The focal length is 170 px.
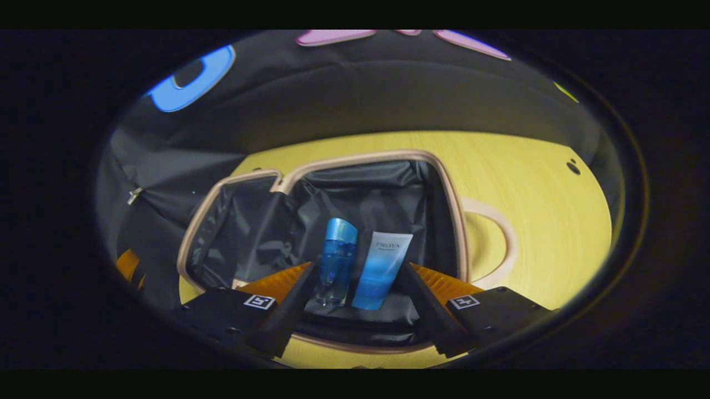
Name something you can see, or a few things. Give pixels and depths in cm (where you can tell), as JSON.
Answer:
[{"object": "white-and-blue tube", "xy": [383, 265]}, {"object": "small suitcase", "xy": [447, 189], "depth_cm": 16.5}, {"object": "blue bottle", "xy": [336, 260]}, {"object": "table", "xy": [543, 189]}]

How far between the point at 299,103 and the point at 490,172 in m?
0.42

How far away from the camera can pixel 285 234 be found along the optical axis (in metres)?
0.22

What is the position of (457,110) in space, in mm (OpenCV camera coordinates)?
(215, -245, 226)

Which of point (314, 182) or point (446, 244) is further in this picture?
point (314, 182)

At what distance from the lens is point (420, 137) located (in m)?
0.32

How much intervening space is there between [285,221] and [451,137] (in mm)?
389

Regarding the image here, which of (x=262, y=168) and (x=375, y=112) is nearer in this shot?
(x=375, y=112)

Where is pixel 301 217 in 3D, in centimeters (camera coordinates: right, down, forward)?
(-8.1, 0.8, 24.3)

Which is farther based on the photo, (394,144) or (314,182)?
(394,144)

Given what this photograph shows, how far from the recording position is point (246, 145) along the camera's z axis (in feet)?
1.37

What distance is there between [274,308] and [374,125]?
0.40m

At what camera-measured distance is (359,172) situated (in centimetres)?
23.5

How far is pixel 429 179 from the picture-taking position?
0.690 ft

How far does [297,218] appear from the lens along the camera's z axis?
0.24 m

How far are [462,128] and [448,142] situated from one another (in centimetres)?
7.6

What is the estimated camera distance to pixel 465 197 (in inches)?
8.44

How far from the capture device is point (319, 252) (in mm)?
212
